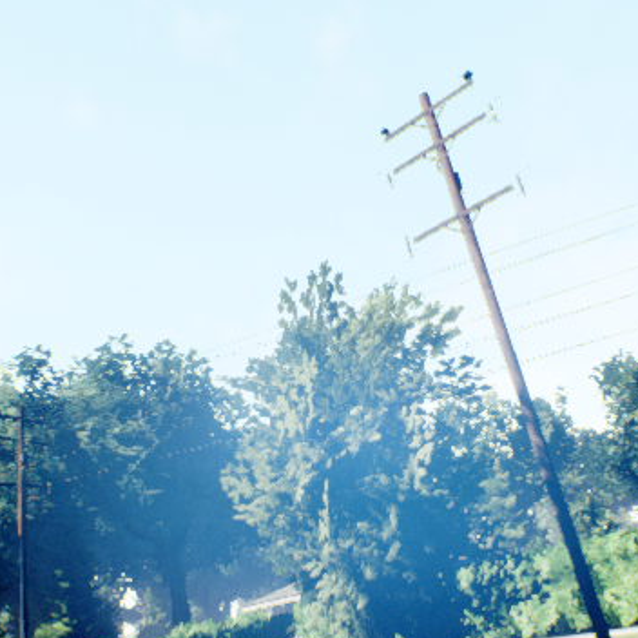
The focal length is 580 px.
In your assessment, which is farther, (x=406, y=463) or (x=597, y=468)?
(x=597, y=468)

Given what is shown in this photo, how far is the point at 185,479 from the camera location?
61985mm

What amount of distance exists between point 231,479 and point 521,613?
2100 cm

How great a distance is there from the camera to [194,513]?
190 ft

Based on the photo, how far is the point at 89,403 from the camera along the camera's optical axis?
6483cm

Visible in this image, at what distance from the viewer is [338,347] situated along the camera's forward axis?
8.42m

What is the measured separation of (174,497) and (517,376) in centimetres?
5720

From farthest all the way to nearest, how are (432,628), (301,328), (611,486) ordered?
(611,486)
(301,328)
(432,628)

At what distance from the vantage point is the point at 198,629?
112ft

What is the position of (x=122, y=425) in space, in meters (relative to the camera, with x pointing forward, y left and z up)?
(61.42, 21.01, -11.80)

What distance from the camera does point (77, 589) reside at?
59.8m

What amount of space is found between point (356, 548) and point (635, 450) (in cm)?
6681

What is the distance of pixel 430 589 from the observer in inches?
266

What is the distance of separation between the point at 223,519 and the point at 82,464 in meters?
17.1

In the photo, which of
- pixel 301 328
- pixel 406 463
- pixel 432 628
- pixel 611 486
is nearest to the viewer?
pixel 406 463

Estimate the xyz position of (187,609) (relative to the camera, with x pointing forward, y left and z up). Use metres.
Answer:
(66.51, 15.89, -35.48)

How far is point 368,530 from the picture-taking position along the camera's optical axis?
626 cm

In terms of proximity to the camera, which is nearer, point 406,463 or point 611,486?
point 406,463

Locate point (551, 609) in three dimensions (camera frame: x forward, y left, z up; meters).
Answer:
(20.42, -8.74, -11.02)

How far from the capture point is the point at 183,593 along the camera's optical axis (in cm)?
6742

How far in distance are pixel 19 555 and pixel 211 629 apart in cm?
4676

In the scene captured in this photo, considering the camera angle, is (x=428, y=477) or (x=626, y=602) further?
(x=626, y=602)

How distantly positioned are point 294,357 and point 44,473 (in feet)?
214
